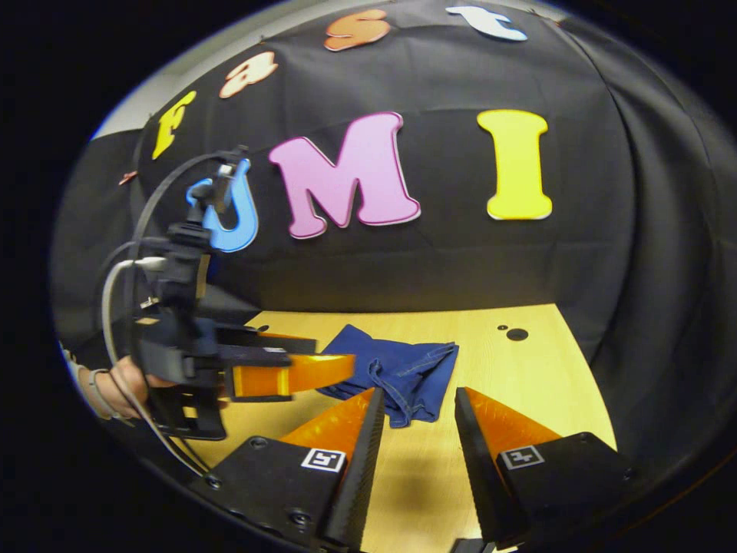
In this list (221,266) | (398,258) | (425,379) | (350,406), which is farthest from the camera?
(221,266)

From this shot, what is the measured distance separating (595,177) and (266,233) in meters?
0.907

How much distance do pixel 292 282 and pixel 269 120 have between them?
1.902 ft

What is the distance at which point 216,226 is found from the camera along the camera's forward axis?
0.734 m

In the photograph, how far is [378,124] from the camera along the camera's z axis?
0.458m

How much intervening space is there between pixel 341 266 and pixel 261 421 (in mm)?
503

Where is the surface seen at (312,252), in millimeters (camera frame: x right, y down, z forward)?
(-164, -78, 691)

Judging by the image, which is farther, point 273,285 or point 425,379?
point 273,285

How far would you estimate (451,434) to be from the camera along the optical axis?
30.2cm

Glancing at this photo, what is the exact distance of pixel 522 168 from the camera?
404 mm

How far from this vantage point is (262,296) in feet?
2.867

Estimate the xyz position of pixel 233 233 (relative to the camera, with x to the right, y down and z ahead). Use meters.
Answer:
(-0.459, -0.163, 0.725)

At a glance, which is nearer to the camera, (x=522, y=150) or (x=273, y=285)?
(x=522, y=150)

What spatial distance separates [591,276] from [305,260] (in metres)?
0.817

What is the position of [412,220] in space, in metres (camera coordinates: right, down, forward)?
(0.100, -0.149, 0.554)

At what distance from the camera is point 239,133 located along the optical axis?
55.4cm

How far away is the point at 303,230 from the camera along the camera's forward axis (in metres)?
0.656

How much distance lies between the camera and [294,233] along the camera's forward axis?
26.34 inches

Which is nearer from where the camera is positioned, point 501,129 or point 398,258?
point 501,129

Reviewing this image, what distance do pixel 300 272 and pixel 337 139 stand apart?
451 mm

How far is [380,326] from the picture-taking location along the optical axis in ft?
2.263

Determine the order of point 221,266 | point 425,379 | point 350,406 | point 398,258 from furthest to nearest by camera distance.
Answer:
1. point 221,266
2. point 398,258
3. point 425,379
4. point 350,406

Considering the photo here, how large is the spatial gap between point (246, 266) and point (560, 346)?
38.25 inches
